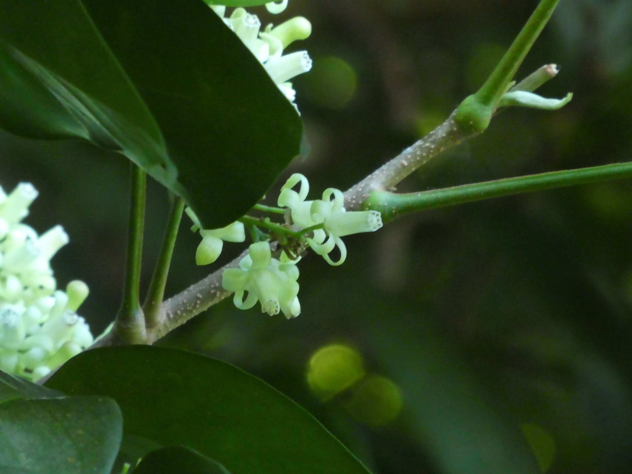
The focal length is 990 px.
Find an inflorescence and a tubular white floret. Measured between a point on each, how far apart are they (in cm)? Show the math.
Inflorescence: pixel (291, 239), depth: about 14.2 cm
Tubular white floret: pixel (325, 217), depth: about 13.9 cm
Gap in the image plane: about 0.6 cm
Depth gap = 14.2 - 13.9 = 0.3 cm
Distance = sqrt(gap in the image plane^2 + depth gap^2) = sqrt(0.6^2 + 0.3^2) = 0.7 cm
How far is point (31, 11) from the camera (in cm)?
11.7
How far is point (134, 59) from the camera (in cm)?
12.0
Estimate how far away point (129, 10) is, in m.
0.120
